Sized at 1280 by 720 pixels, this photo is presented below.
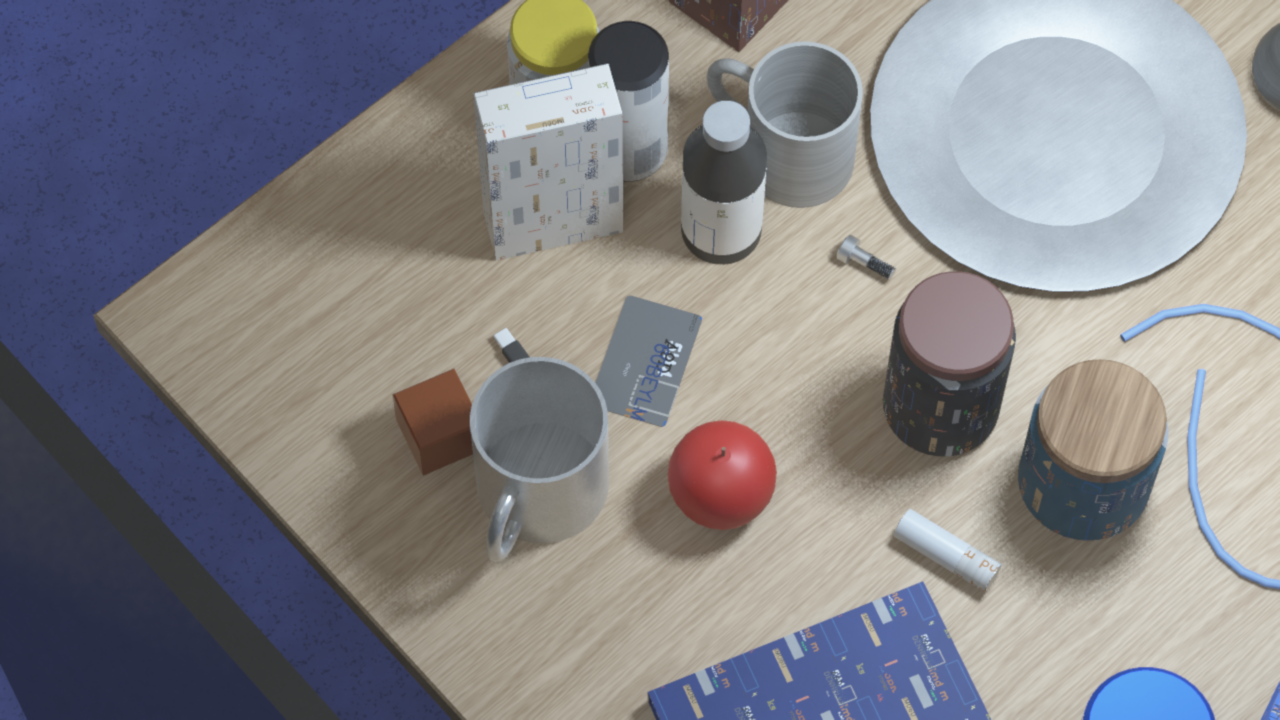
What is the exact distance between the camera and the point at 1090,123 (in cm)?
240.8

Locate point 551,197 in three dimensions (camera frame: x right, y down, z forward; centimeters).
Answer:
(-5.8, -10.7, 230.4)

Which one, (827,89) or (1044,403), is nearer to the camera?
(1044,403)

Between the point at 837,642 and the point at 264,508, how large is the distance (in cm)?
39.0

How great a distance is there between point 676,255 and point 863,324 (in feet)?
0.446

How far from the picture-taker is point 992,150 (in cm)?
239.9

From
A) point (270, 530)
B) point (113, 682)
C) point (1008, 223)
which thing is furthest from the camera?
point (270, 530)

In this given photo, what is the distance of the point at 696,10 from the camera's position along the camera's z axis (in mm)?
2432

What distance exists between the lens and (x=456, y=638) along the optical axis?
7.390 ft

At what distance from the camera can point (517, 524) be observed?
2255 millimetres

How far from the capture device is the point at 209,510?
300.4cm

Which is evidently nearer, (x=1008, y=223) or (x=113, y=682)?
(x=113, y=682)

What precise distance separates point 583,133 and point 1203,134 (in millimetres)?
453

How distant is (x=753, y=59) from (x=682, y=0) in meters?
0.064

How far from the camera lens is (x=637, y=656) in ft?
7.374

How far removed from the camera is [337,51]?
10.485ft

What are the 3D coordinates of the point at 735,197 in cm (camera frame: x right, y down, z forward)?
(6.2, -10.6, 227.9)
